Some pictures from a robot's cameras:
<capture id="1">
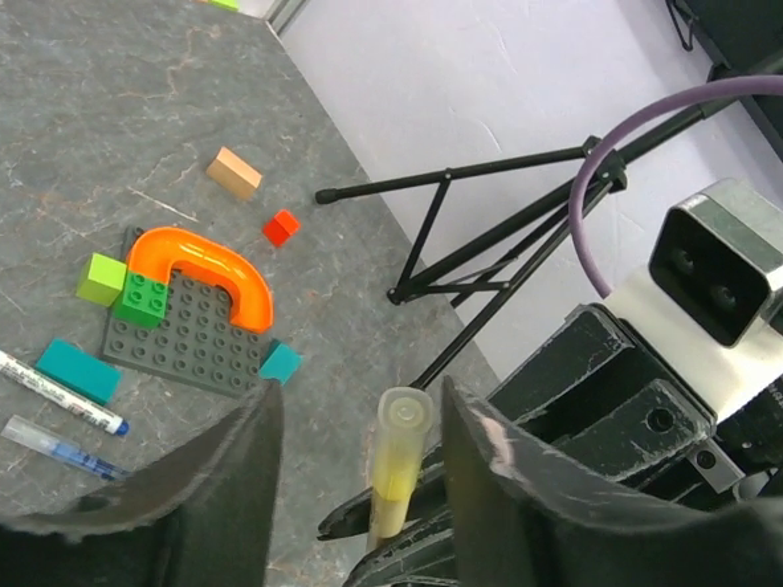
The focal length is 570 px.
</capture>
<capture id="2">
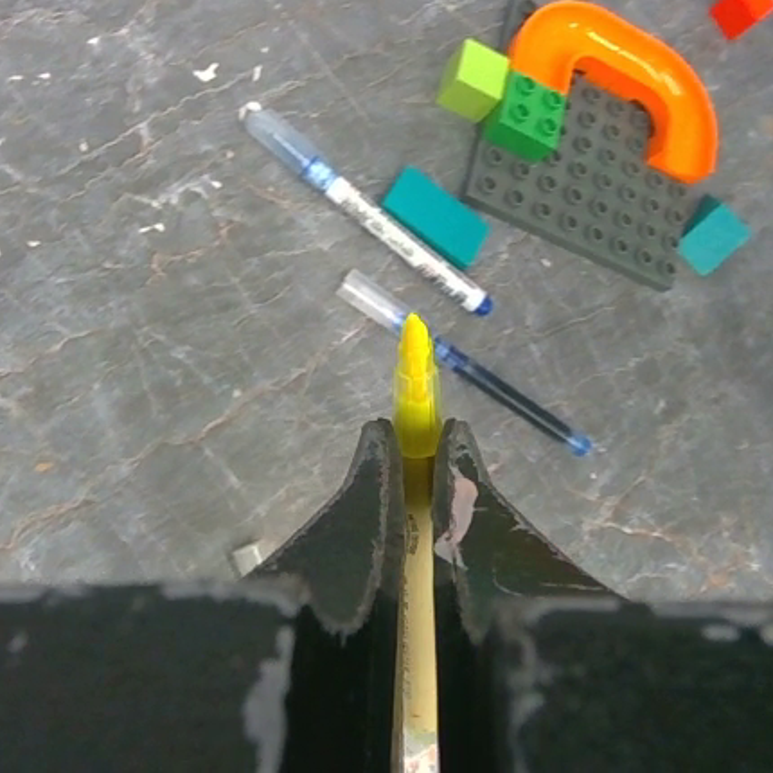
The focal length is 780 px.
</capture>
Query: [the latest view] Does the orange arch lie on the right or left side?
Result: right
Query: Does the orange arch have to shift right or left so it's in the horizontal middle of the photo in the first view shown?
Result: right
